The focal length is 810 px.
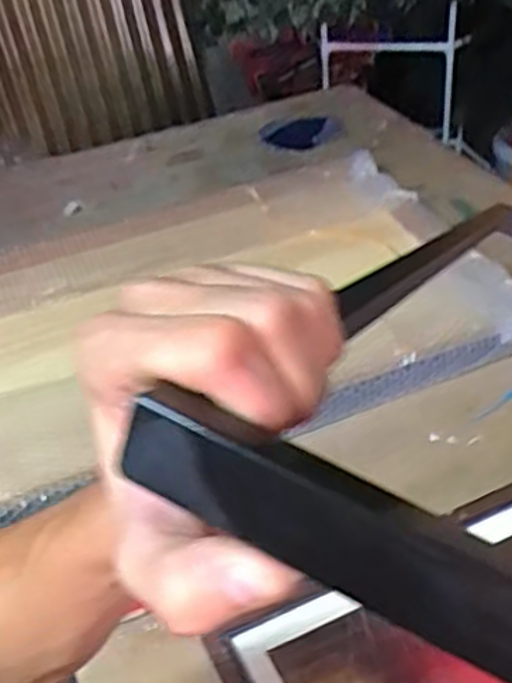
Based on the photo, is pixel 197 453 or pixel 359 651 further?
pixel 359 651

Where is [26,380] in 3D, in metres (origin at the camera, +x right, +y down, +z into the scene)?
(-0.291, 0.051, 1.031)

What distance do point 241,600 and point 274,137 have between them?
1.60m

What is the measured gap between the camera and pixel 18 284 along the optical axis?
1.24 m

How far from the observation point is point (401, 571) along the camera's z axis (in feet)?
0.55

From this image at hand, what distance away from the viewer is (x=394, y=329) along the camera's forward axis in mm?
1065

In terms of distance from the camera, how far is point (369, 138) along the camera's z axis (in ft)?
5.33

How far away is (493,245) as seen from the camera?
119.3 cm

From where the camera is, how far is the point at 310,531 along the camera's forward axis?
175 mm

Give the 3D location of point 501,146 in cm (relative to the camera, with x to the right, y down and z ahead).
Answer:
(77.6, -61.0, 258.3)

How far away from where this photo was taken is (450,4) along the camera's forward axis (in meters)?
2.40

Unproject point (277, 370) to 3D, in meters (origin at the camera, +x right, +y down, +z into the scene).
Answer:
(0.005, 0.007, 0.197)

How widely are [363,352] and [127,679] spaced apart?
0.46m

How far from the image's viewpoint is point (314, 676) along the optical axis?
0.67 m

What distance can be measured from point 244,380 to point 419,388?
2.685ft

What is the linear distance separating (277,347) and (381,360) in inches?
31.11

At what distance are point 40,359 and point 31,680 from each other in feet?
2.47

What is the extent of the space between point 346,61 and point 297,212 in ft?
4.88

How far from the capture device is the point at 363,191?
4.575 ft

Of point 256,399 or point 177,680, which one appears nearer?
point 256,399

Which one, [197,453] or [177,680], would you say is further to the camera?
[177,680]
